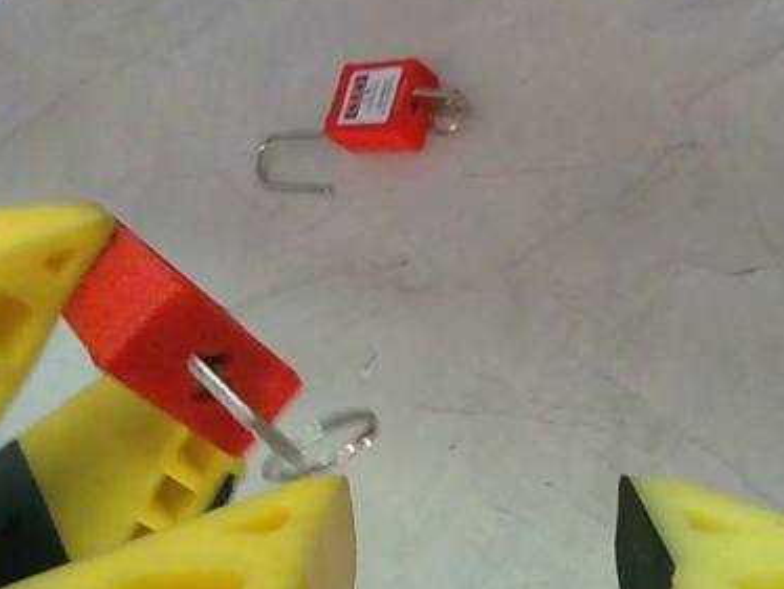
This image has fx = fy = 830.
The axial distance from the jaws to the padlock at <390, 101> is 11.1 inches.
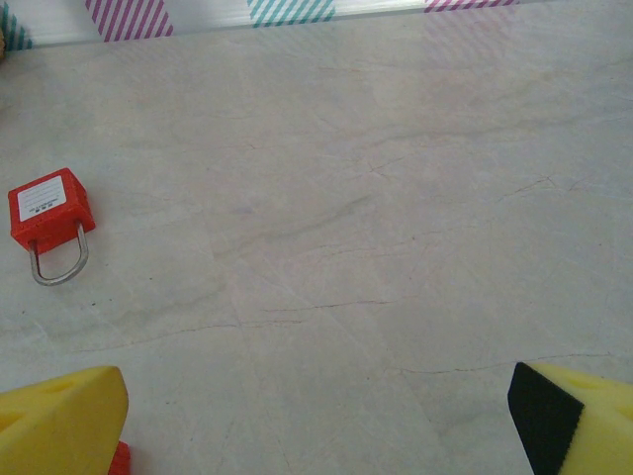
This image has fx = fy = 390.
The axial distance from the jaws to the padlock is 5.6 inches.
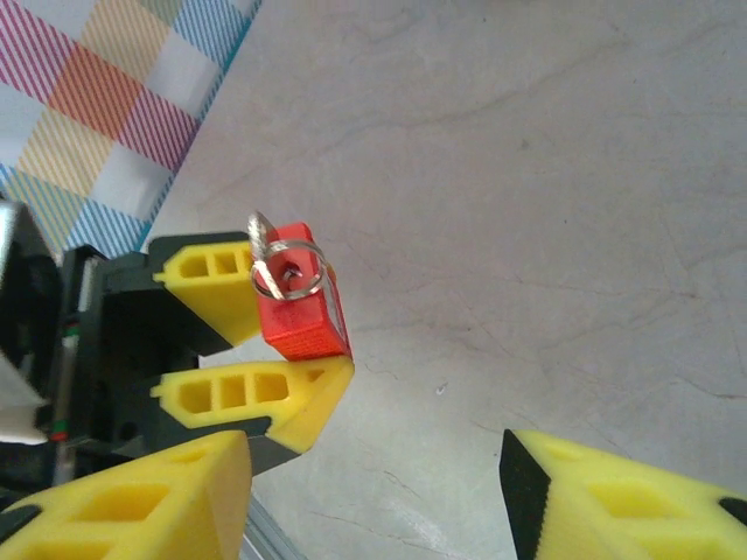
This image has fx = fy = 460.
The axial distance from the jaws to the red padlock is 1.9 inches.
